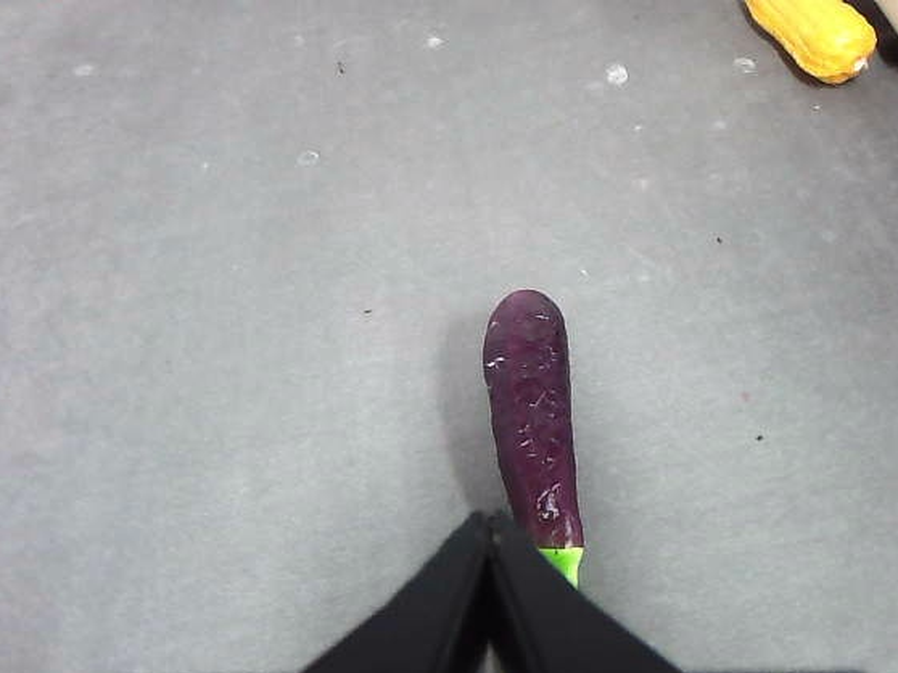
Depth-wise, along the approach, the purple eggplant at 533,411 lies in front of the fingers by 207 millimetres.
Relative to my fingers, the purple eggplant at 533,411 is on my right.
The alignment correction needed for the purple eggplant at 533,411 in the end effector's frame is 21 millimetres right and 58 millimetres down.
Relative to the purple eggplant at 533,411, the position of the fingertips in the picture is lower.
